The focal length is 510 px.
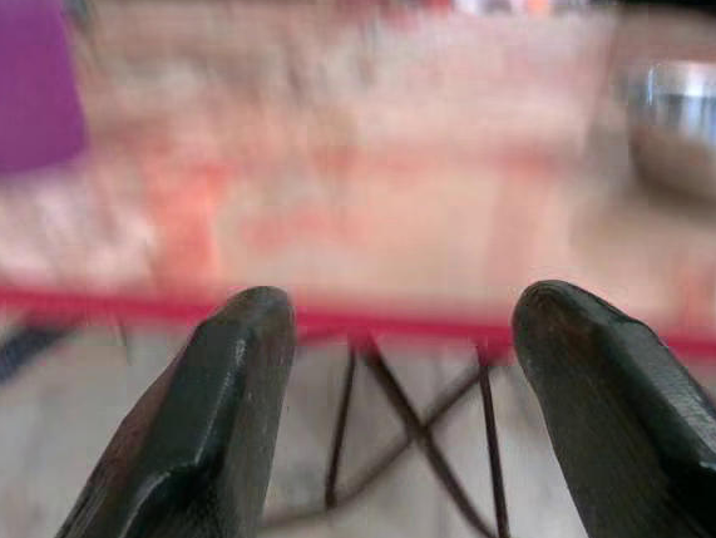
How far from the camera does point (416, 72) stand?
50.7cm

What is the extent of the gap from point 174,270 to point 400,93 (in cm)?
29.3

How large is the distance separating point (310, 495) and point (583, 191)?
2.660ft

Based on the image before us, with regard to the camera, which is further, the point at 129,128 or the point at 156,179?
the point at 129,128

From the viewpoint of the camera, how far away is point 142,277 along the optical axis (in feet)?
0.634

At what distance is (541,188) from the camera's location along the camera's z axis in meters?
0.264

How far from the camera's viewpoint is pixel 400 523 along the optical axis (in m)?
0.866

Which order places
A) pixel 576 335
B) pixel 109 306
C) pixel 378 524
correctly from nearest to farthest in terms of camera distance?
pixel 576 335 → pixel 109 306 → pixel 378 524

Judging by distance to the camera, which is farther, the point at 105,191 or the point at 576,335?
the point at 105,191

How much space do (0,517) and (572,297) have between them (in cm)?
109.9

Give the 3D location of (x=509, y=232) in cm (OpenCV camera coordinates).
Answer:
(6.8, -1.6, 22.4)

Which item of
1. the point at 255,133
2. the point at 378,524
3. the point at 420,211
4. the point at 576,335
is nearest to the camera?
the point at 576,335

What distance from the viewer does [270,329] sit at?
84 millimetres

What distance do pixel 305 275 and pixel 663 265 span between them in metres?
0.147

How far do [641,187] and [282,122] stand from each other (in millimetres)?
226

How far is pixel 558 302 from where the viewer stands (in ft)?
0.288

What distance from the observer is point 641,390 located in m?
0.062

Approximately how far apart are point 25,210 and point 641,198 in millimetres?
298

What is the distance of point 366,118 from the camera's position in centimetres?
35.7

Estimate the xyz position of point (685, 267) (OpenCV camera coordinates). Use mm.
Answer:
(134, 0, 204)

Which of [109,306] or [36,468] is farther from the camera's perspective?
[36,468]

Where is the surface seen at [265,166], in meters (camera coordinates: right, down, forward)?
(-0.051, -0.056, 0.281)

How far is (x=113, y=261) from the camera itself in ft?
0.660
